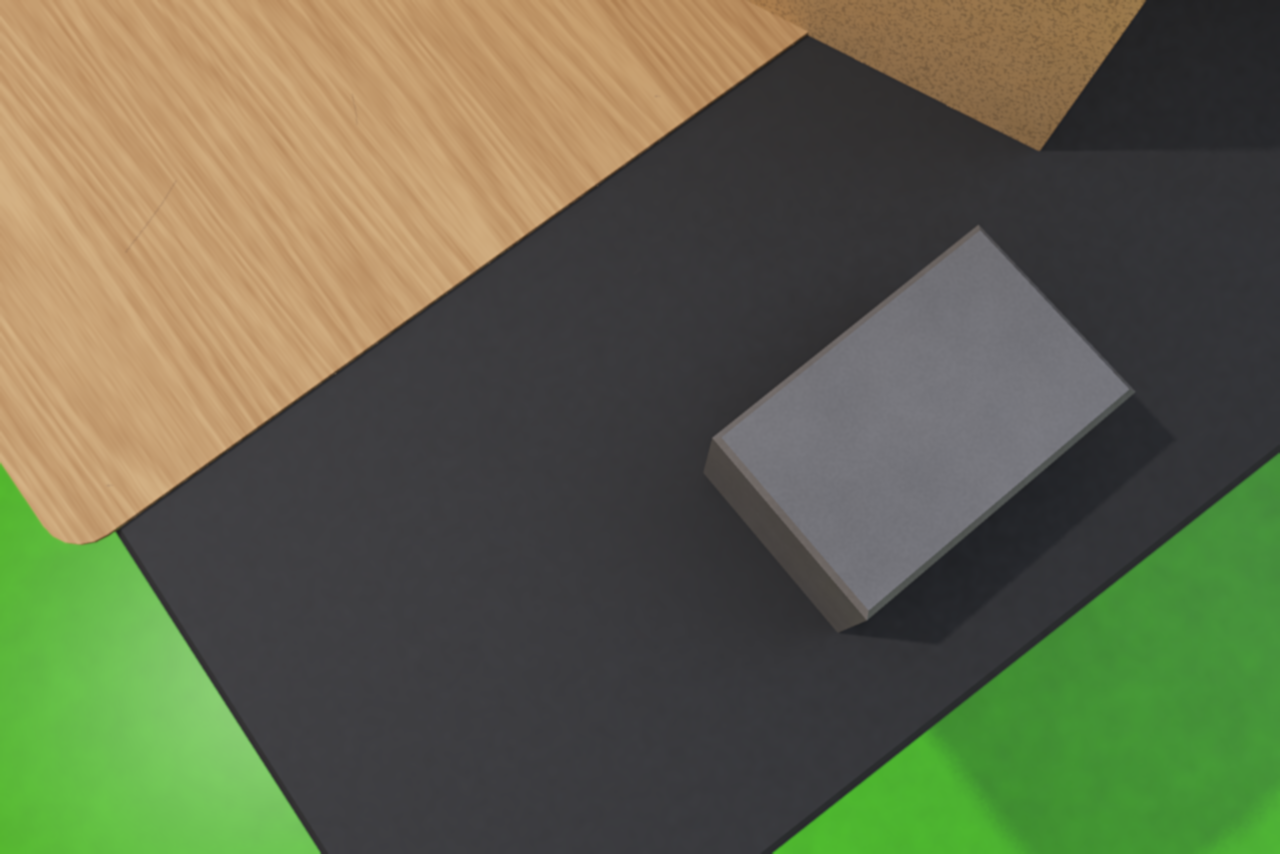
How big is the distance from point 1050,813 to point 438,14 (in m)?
0.901

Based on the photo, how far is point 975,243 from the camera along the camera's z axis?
0.892 feet

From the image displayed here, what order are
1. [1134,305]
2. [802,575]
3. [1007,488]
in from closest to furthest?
[1007,488]
[802,575]
[1134,305]

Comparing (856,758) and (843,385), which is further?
(856,758)

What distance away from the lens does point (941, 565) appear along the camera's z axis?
0.971 ft

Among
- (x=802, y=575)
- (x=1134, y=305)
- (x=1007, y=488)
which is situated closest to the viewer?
(x=1007, y=488)

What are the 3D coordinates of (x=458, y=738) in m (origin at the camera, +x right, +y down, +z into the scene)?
(-0.043, 0.074, 0.286)

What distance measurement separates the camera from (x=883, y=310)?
0.880ft

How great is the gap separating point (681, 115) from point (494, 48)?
0.054 metres

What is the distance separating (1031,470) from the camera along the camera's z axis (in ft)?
0.852

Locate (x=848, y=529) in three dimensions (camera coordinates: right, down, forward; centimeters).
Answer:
(4.4, 2.2, 25.7)

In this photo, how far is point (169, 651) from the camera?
1.042 metres

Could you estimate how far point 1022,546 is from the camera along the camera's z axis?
11.70 inches

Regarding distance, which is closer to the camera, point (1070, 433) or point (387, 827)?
point (1070, 433)

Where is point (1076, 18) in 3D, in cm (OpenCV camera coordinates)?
(9.7, -9.1, 27.0)

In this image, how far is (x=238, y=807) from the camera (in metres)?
1.013

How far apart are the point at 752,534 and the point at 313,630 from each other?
109 mm

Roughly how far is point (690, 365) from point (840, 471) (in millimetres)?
62

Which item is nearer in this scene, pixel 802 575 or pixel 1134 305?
pixel 802 575

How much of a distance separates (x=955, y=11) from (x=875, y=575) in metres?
0.137

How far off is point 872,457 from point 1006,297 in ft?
0.157

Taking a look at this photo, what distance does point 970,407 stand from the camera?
10.35 inches

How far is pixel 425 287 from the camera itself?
31.1 centimetres
